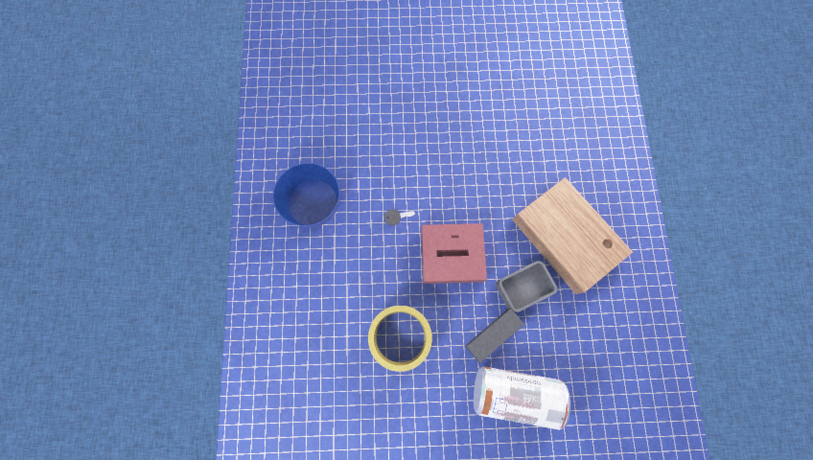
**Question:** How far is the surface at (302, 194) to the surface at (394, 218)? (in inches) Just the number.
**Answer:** 6.3

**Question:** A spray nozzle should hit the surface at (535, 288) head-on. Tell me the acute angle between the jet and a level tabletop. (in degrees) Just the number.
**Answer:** 90

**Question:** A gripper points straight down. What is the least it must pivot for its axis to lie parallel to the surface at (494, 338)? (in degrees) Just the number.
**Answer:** 90

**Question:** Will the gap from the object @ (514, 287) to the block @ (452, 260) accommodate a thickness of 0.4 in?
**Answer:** yes

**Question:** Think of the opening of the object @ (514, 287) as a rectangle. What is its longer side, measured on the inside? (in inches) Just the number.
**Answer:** 2.8

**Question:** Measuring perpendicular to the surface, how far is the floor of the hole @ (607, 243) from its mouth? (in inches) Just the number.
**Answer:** 0.3

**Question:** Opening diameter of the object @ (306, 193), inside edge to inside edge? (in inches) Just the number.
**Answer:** 4.0

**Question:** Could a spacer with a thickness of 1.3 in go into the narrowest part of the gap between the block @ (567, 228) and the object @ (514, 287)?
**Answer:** no

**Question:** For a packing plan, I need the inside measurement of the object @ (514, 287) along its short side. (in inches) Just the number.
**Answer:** 1.9

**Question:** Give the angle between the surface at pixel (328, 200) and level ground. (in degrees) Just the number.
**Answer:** 0

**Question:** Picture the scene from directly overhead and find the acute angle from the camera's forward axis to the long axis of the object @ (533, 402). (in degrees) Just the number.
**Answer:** 82

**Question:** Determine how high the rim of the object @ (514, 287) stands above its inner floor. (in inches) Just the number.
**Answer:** 0.8

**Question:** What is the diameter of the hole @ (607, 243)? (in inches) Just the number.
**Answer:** 0.6

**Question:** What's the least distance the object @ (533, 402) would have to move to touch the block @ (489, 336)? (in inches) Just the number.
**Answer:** 0.2

